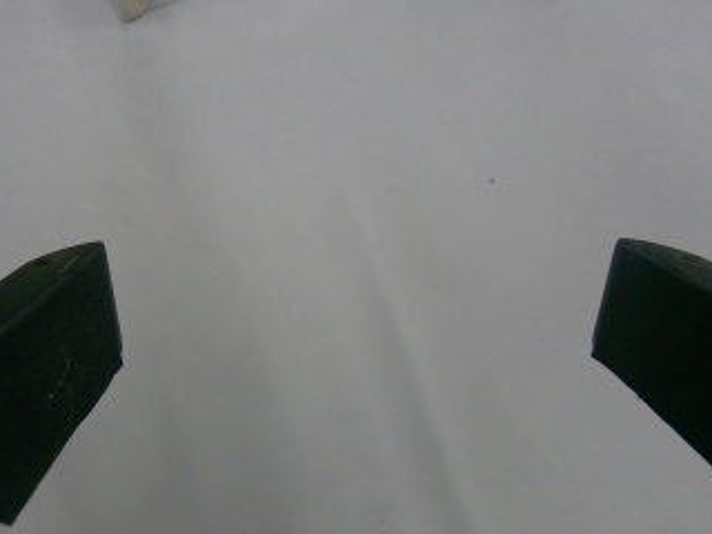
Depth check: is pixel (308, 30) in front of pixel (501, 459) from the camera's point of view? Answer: no
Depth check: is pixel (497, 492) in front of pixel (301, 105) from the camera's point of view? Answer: yes
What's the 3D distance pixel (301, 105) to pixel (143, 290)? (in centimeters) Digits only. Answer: 11.2
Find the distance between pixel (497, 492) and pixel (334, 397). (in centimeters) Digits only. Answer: 7.5
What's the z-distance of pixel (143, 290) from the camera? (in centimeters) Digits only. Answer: 20.7
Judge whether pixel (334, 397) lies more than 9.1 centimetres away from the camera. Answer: yes
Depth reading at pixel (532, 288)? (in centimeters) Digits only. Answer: 21.4
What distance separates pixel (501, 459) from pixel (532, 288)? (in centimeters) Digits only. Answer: 7.2
